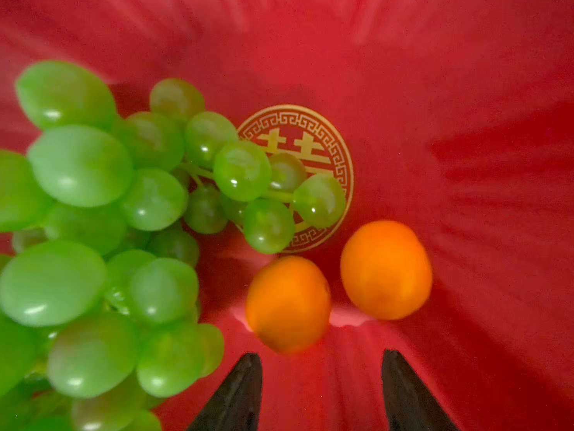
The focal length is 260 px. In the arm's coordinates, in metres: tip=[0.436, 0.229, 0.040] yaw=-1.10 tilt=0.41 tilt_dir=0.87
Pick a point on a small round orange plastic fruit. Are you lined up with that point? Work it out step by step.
Small round orange plastic fruit: at (386, 268)
Spot straight below the gripper: (325, 330)
Offset right in the picture ≈ 0.024 m
Offset up in the picture ≈ 0.036 m
Picture right, in the arm's axes = (cos(yaw), sin(yaw)) = (cos(-1.10), sin(-1.10)) = (0.454, -0.891)
Picture up, in the arm's axes = (-sin(yaw), cos(yaw)) = (0.891, 0.454)
Move = offset right * picture right + offset up * picture up = 0.024 * (0.454, -0.891) + 0.036 * (0.891, 0.454) = (0.043, -0.005) m
New position = tip + move = (0.436, 0.229) + (0.043, -0.005) = (0.479, 0.224) m
Length of the move = sqrt(0.043^2 + (-0.005)^2) = 0.043 m
Lined up (within 0.02 m)? 0.043 >= 0.02, so no
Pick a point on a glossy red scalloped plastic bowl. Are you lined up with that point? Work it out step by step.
Glossy red scalloped plastic bowl: at (510, 104)
Spot straight below the gripper: (325, 330)
Offset right in the picture ≈ 0.061 m
Offset up in the picture ≈ 0.084 m
Picture right, in the arm's axes = (cos(yaw), sin(yaw)) = (cos(-1.10), sin(-1.10)) = (0.454, -0.891)
Picture up, in the arm's axes = (-sin(yaw), cos(yaw)) = (0.891, 0.454)
Move = offset right * picture right + offset up * picture up = 0.061 * (0.454, -0.891) + 0.084 * (0.891, 0.454) = (0.103, -0.016) m
New position = tip + move = (0.436, 0.229) + (0.103, -0.016) = (0.539, 0.213) m
Length of the move = sqrt(0.103^2 + (-0.016)^2) = 0.104 m
Lined up (within 0.02 m)? 0.104 >= 0.02, so no
